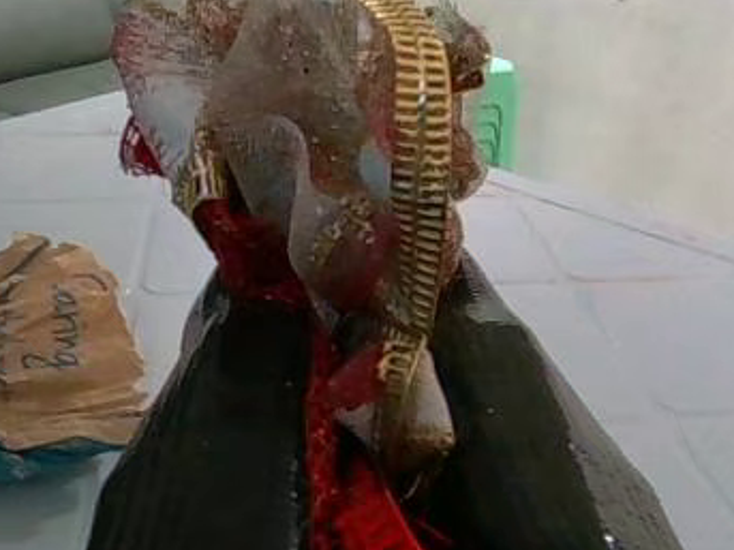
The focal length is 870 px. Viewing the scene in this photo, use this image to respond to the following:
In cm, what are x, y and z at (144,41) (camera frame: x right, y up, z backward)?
(-2.3, 2.4, -8.7)

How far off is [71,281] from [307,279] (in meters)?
0.258

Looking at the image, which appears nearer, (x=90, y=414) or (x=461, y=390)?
(x=461, y=390)

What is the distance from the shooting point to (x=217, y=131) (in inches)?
3.08

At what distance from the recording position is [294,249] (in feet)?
0.232

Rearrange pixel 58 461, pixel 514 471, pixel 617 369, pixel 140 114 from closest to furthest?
pixel 514 471
pixel 140 114
pixel 58 461
pixel 617 369

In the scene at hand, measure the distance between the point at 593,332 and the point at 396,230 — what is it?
0.363 meters

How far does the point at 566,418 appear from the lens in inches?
2.57

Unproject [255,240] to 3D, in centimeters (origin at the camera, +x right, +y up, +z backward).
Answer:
(-1.0, 0.3, -7.5)

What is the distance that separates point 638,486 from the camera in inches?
2.59

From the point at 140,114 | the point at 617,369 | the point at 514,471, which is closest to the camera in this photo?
the point at 514,471

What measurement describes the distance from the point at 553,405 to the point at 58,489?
24.2 cm

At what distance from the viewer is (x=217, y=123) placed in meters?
0.078

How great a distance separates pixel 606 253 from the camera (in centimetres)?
49.3

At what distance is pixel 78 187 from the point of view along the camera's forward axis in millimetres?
484

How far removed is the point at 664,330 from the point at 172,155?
1.242ft

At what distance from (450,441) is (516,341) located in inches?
0.44

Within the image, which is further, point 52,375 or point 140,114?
point 52,375

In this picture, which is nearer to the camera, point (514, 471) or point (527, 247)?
point (514, 471)

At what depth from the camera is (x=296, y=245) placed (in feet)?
0.231

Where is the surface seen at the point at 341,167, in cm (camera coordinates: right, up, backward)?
(-0.2, 0.8, -6.9)

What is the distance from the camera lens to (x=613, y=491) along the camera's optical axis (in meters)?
0.063
